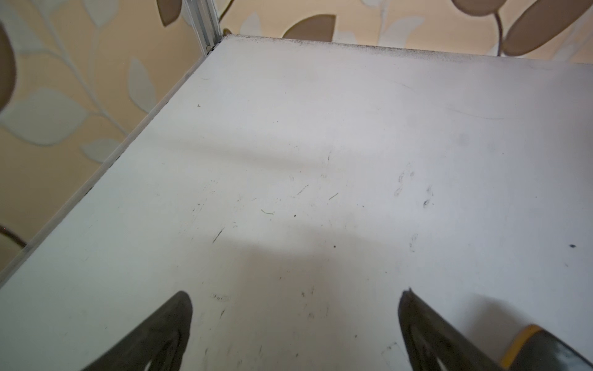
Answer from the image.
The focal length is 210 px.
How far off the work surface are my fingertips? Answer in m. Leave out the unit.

0.06

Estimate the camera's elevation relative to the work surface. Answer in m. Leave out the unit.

0.16

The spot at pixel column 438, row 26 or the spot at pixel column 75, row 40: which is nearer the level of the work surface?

spot at pixel column 438, row 26

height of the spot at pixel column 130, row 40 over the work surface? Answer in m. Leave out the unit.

0.04

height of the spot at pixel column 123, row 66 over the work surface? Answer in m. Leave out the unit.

0.02

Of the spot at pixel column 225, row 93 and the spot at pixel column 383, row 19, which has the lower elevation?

spot at pixel column 225, row 93

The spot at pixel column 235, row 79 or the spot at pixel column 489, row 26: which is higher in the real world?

spot at pixel column 489, row 26

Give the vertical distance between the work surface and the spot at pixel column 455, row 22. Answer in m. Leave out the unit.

0.03

